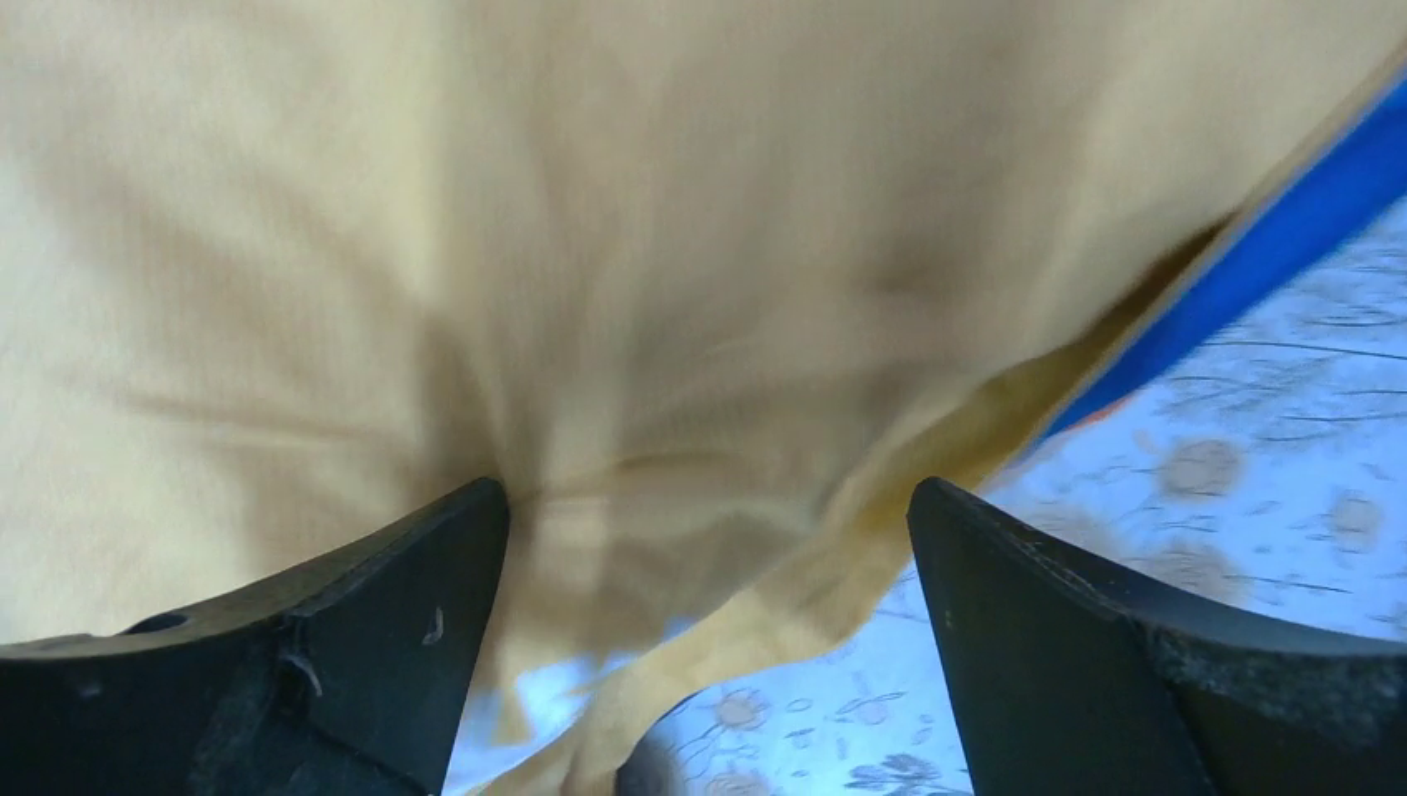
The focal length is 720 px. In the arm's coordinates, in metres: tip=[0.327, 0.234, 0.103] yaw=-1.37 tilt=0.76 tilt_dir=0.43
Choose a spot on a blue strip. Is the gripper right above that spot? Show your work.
Blue strip: pixel (1311, 216)
Spot straight below the gripper: (741, 455)
Offset right in the image ≈ 0.149 m
Offset up in the image ≈ 0.062 m
Image right, in the arm's axes = (cos(yaw), sin(yaw)) = (cos(-1.37), sin(-1.37)) = (0.199, -0.980)
Image up, in the arm's axes = (-sin(yaw), cos(yaw)) = (0.980, 0.199)
Move = offset right × image right + offset up × image up = 0.149 × (0.199, -0.980) + 0.062 × (0.980, 0.199) = (0.090, -0.134) m
Goal = tip + move = (0.327, 0.234) + (0.090, -0.134) = (0.417, 0.100) m
Distance to move = √(0.090² + (-0.134)²) = 0.161 m
Lined up (within 0.02 m)? 0.161 ≥ 0.02, so no
